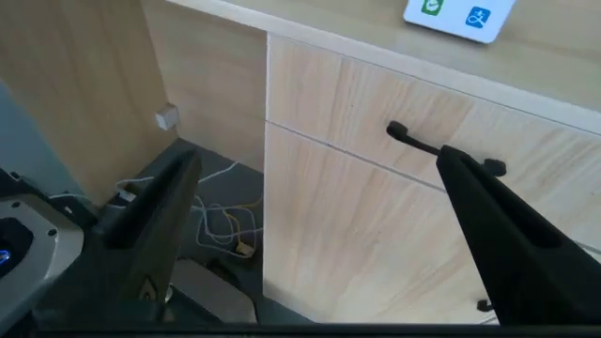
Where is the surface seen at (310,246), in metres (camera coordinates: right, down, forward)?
(0.019, 0.170, 0.673)

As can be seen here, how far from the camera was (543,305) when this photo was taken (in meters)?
0.069

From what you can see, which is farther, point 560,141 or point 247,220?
point 247,220

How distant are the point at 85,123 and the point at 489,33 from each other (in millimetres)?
1184

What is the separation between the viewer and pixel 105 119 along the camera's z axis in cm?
110.5

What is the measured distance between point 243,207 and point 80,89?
2.243 ft

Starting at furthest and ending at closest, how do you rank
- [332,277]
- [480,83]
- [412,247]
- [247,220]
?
[247,220], [332,277], [412,247], [480,83]

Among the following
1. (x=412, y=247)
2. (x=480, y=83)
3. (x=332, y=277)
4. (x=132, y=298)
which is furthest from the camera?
(x=332, y=277)

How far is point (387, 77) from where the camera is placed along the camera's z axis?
0.319 metres

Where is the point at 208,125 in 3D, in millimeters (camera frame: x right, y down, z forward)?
(-395, -185, 1295)

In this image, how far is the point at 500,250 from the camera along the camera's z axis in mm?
85

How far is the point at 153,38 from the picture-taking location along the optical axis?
3.470 feet

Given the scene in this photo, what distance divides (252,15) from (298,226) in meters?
0.414

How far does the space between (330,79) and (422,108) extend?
0.105 m

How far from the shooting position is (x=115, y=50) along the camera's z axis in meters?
1.026

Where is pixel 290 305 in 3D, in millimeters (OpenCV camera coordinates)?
(-37, 463, 1039)

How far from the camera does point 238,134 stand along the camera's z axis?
1.245 metres

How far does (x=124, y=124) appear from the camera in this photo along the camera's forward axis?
118.8 centimetres

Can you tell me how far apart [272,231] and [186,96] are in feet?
2.565

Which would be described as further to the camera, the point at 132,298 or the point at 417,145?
the point at 417,145

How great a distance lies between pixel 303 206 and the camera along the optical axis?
1.870 feet

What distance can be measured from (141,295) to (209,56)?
3.441 ft

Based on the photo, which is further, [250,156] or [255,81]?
[250,156]
